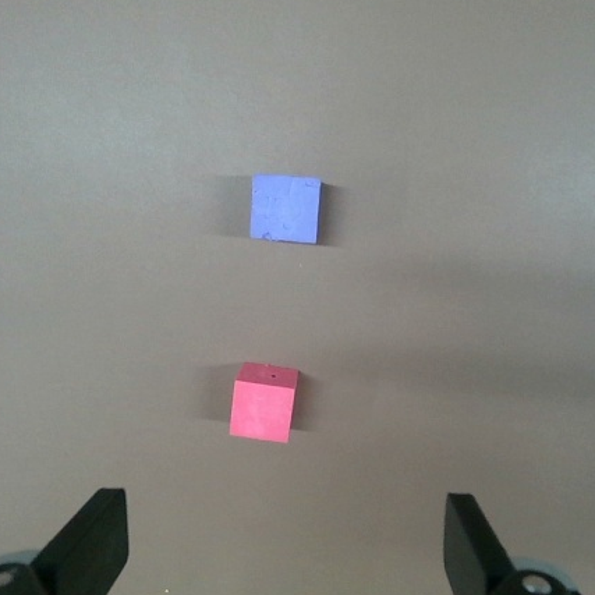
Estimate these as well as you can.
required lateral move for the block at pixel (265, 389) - left
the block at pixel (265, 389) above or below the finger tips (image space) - above
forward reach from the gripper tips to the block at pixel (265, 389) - 15 in
